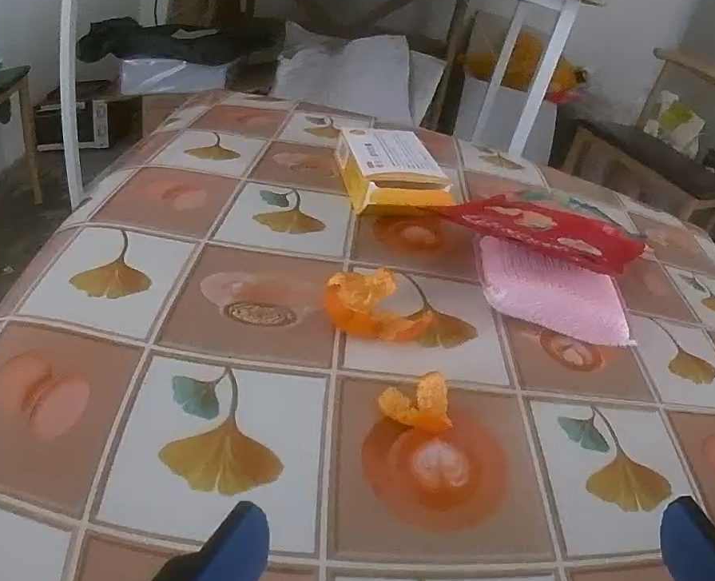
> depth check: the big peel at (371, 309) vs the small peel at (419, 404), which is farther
big peel
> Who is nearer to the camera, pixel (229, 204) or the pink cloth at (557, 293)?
pink cloth at (557, 293)
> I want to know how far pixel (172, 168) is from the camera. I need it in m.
0.400
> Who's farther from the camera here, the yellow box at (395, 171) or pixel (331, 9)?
pixel (331, 9)
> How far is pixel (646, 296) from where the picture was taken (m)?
0.358
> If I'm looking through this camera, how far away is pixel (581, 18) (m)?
1.859
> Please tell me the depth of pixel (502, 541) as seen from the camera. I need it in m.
0.177
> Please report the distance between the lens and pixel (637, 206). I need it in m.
0.521
